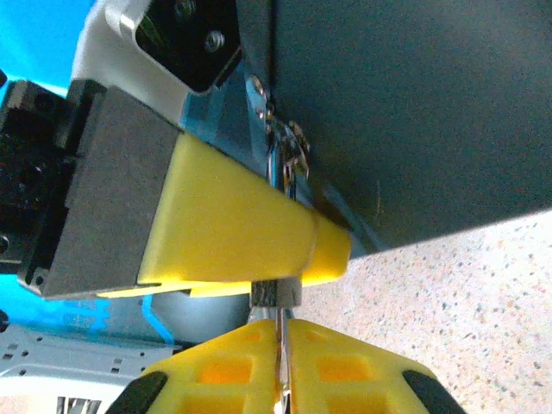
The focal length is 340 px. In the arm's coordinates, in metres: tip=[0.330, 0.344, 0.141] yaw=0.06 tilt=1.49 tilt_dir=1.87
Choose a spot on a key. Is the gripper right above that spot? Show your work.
Key: pixel (280, 332)
Where the gripper would land: (282, 335)
Offset right in the picture ≈ 0.011 m
Offset up in the picture ≈ -0.006 m
Picture right, in the arm's axes = (cos(yaw), sin(yaw)) = (cos(0.06), sin(0.06)) = (0.998, 0.060)
Picture up, in the arm's axes = (-sin(yaw), cos(yaw)) = (-0.060, 0.998)
Move = offset right × picture right + offset up × picture up = 0.011 × (0.998, 0.060) + (-0.006) × (-0.060, 0.998) = (0.011, -0.005) m
Target = tip + move = (0.330, 0.344) + (0.011, -0.005) = (0.341, 0.339) m
Distance to move = √(0.011² + (-0.005)²) = 0.012 m
Lined up (within 0.02 m)? 0.012 < 0.02, so yes
